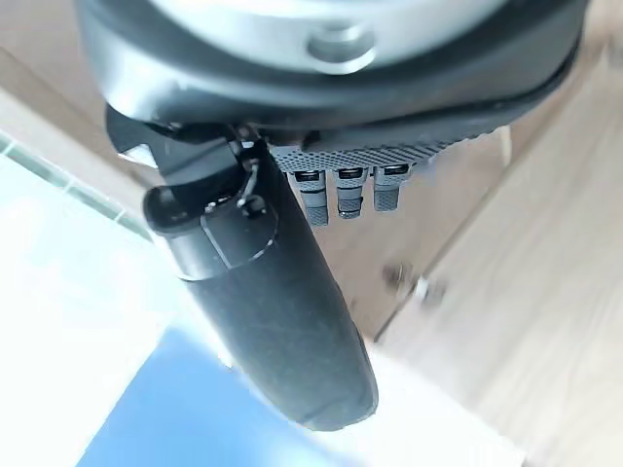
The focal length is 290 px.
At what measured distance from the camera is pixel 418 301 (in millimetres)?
446

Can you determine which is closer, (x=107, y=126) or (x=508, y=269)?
(x=107, y=126)

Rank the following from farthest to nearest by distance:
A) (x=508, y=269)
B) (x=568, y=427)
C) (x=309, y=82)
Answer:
1. (x=508, y=269)
2. (x=568, y=427)
3. (x=309, y=82)

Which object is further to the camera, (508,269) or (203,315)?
(508,269)

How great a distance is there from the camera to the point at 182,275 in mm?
60

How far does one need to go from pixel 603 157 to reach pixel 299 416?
1.995ft

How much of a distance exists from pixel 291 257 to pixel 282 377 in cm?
3.6

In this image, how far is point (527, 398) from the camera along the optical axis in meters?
0.357

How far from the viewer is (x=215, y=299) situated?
0.064 meters

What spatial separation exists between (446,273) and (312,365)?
424mm

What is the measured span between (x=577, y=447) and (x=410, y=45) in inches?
18.80

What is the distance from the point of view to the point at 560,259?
40.6cm

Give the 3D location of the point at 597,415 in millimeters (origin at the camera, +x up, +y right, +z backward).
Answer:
(-197, 326, -328)

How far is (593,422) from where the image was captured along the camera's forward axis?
12.87 inches

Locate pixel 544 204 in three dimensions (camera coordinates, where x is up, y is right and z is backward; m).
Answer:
(0.058, 0.354, -0.446)

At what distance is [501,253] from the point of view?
0.434 m

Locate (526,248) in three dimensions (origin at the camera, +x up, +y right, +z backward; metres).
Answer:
(-0.008, 0.312, -0.427)

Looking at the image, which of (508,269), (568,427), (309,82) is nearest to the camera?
(309,82)

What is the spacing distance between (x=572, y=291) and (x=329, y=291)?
0.462 metres

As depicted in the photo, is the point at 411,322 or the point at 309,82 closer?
the point at 309,82

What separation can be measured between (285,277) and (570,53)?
65mm

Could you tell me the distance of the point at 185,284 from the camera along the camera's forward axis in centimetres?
6.2

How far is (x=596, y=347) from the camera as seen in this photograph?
0.352 m
